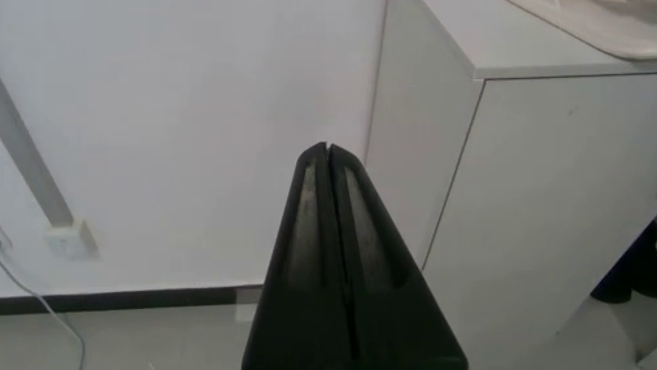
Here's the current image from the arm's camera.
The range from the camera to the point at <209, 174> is 0.749 meters.
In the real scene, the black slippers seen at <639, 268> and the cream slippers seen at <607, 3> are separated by 0.508 meters, point to point.
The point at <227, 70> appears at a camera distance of 0.617 meters.
